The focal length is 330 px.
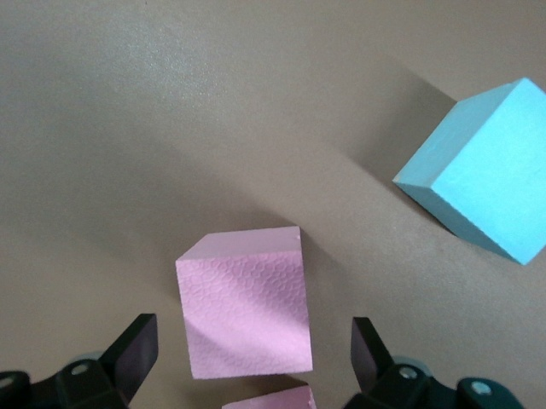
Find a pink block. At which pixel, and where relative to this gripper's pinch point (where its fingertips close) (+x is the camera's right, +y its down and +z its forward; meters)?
[243,315], offset (-0.005, -0.012, -0.009)

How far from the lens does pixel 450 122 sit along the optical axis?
0.18 meters

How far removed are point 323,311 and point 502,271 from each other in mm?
119

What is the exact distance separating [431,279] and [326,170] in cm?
9.9

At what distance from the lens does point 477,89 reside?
0.20 metres

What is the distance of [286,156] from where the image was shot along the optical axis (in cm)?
20.7

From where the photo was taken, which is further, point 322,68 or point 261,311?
point 322,68

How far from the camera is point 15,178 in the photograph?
0.21 meters

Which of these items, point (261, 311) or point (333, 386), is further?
point (333, 386)

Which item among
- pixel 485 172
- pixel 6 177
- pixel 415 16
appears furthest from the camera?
pixel 6 177

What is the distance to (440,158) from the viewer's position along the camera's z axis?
6.35 inches

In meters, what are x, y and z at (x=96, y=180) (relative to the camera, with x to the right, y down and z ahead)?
(-0.116, -0.018, 0.213)

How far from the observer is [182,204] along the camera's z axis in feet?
0.70

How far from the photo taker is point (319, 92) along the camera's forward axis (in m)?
0.20

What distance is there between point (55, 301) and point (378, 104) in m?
0.25

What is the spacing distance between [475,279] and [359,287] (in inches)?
2.97

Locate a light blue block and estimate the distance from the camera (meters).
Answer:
[481, 169], 0.145 meters

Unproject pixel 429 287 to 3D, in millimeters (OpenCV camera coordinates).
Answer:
(101, 52, 215)

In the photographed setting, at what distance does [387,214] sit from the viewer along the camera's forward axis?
210mm
